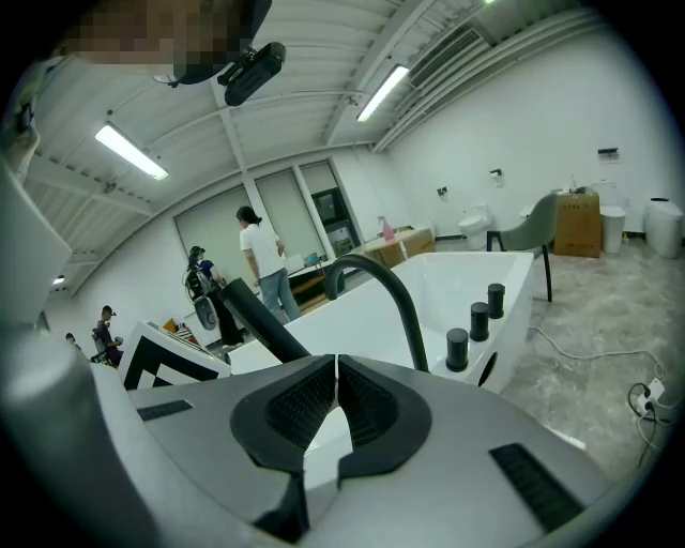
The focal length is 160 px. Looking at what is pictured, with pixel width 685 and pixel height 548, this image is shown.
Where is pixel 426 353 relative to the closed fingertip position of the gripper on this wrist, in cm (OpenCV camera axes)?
(49.3, 38.9, 70.7)

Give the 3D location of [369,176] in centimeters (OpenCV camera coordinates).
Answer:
(62.7, -217.9, 318.6)

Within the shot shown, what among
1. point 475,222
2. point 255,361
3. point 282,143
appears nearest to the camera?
point 255,361

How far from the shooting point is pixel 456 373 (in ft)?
0.833

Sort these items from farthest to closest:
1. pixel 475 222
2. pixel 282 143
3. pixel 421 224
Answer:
pixel 421 224, pixel 282 143, pixel 475 222

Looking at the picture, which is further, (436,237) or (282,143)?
(436,237)

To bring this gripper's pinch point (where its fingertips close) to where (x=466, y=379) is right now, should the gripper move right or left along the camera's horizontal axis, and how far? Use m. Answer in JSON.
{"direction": "right", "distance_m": 0.248}

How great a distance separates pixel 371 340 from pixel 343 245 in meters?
2.661

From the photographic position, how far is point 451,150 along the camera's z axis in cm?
205.9

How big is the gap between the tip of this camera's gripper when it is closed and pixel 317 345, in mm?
798

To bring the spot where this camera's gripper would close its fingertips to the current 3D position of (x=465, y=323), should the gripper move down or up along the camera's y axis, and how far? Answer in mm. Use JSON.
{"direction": "down", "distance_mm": 219}

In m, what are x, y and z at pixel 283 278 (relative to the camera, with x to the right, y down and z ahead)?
(-0.604, 0.028, 1.644)

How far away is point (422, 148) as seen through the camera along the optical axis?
2.475m

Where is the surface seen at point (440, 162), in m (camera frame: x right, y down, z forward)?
(1.817, -2.087, 2.342)

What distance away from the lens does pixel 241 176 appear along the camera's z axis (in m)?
2.396

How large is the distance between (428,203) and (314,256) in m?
2.702

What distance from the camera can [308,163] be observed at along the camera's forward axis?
2835mm

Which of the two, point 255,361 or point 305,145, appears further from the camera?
point 305,145

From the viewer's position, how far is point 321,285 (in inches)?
92.29

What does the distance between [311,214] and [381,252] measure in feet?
4.819

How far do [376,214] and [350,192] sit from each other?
0.715 metres

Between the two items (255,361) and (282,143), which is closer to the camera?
(255,361)

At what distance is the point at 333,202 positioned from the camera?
10.464 ft

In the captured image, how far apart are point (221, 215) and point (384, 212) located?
3262mm

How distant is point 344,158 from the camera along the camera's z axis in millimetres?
2986

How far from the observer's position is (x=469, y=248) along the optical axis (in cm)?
215.6

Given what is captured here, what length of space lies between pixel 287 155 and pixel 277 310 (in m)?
2.653
